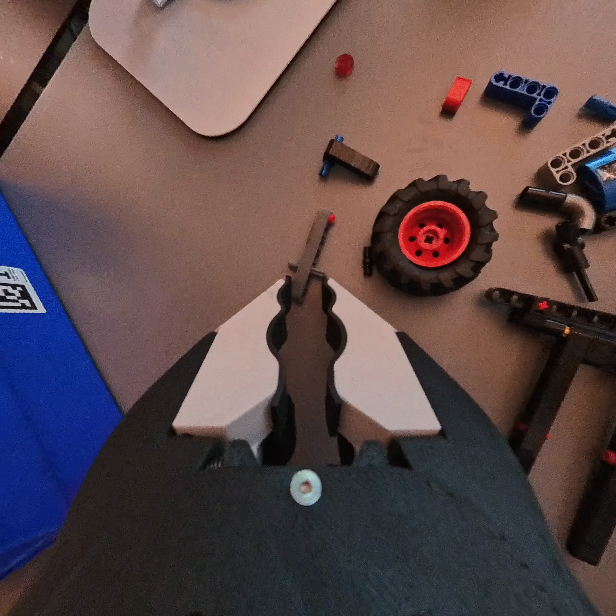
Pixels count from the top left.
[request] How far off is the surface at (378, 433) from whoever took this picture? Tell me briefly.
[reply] The surface at (378, 433) appears at a camera distance of 6.3 centimeters.
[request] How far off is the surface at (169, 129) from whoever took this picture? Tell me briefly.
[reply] The surface at (169, 129) appears at a camera distance of 17.9 centimeters.
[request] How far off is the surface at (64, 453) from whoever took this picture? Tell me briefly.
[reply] The surface at (64, 453) appears at a camera distance of 14.1 centimeters.
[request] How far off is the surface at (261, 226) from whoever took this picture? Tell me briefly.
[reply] The surface at (261, 226) appears at a camera distance of 16.3 centimeters.
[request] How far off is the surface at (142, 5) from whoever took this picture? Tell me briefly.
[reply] The surface at (142, 5) appears at a camera distance of 18.0 centimeters.
